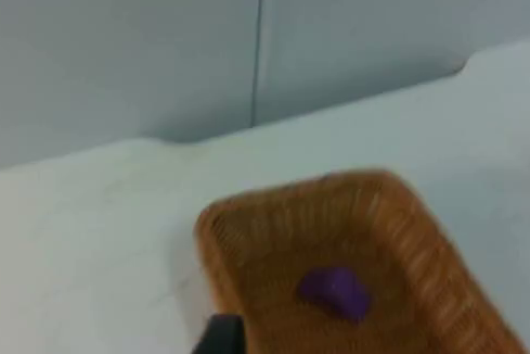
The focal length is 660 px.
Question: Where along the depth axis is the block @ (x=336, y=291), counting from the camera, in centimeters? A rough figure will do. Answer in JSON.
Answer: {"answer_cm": 55}

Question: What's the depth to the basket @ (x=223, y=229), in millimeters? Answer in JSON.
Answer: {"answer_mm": 571}

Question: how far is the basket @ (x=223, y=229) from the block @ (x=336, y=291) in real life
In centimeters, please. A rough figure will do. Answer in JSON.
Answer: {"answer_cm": 11}

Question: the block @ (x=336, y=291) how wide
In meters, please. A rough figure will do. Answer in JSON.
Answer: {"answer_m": 0.04}

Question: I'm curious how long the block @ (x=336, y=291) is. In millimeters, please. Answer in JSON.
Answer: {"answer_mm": 57}

